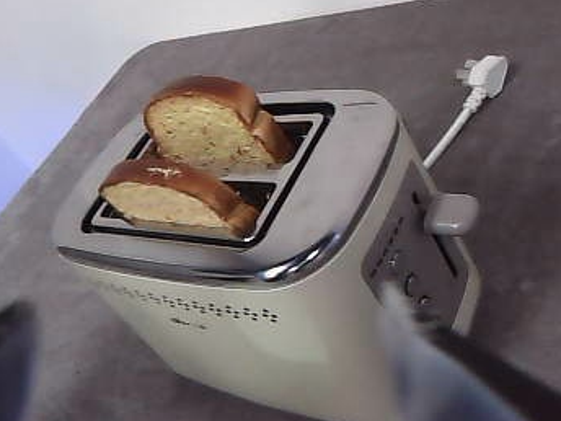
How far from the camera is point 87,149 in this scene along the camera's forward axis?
0.987 meters

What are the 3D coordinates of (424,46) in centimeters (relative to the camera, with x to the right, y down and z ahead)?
(15.6, -17.9, 81.1)

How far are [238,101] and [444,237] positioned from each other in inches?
6.13

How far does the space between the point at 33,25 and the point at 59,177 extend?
394 millimetres

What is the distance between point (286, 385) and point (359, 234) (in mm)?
144

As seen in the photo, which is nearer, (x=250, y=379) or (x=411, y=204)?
(x=411, y=204)

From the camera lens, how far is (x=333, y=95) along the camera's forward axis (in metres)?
0.476

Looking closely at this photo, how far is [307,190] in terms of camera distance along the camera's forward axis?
0.425m

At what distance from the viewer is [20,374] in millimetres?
118

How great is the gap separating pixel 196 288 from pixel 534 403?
0.345 m

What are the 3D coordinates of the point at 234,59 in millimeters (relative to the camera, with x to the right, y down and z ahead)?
(-63, -207, 997)

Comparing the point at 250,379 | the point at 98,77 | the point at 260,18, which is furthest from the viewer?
the point at 98,77

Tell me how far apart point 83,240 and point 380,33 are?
50.9 centimetres

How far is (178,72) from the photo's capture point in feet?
3.423

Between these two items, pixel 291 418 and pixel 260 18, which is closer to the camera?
pixel 291 418

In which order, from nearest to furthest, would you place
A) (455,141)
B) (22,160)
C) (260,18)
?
(455,141)
(260,18)
(22,160)

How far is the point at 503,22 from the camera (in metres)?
0.775

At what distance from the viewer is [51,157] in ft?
3.348

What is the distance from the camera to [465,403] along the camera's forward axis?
10.7cm

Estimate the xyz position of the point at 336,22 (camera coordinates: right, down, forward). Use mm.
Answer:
(72, -241, 939)

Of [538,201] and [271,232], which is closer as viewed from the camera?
[271,232]

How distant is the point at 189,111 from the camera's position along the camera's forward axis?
19.11 inches

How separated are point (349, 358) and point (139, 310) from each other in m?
0.159
